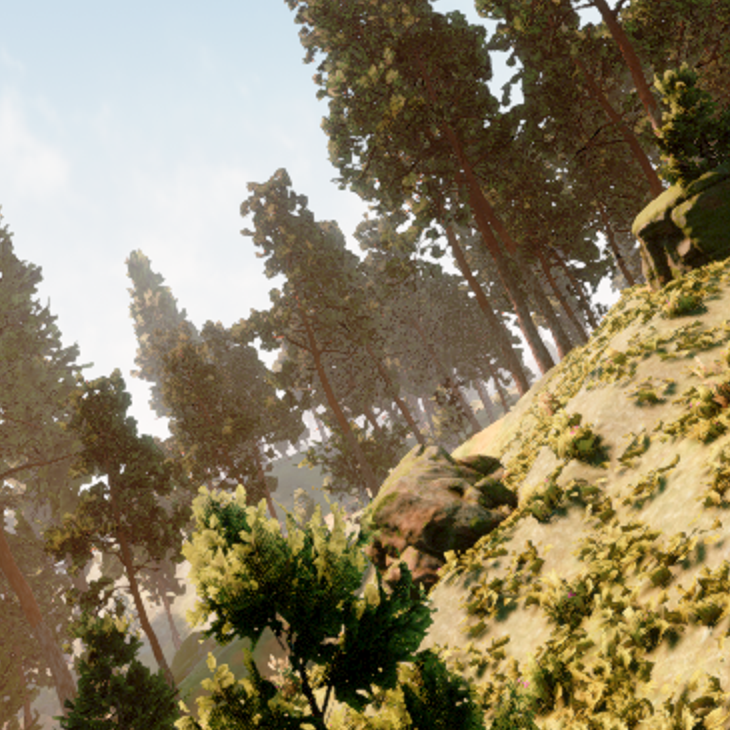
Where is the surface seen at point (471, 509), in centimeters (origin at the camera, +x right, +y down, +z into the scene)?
(213, 278, 1310)

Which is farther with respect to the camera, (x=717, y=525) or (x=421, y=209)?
(x=421, y=209)

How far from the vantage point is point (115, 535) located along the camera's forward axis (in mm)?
40896

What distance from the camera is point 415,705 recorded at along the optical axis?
2617 millimetres

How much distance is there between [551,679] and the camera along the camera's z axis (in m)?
8.08

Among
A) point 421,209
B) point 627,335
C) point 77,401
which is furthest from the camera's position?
point 77,401

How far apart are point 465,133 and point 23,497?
6299 centimetres

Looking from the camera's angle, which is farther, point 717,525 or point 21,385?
point 21,385

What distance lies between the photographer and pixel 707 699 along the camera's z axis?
6207 mm

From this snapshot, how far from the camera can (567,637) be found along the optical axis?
27.7ft

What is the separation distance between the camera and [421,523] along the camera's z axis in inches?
520

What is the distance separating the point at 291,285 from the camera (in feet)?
197

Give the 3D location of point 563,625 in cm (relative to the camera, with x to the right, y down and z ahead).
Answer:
(264, 339, 888)

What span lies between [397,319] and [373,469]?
78.3 ft

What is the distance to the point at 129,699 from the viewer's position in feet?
74.6

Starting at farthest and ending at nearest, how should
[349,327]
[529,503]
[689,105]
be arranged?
[349,327] → [689,105] → [529,503]

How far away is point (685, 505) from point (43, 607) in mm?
73839

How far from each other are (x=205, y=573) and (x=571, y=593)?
8.00m

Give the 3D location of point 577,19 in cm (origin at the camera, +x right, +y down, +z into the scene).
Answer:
(1537, -2514, 4383)

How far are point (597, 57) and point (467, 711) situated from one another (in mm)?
45769

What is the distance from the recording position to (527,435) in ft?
115

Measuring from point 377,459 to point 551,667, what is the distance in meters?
58.8
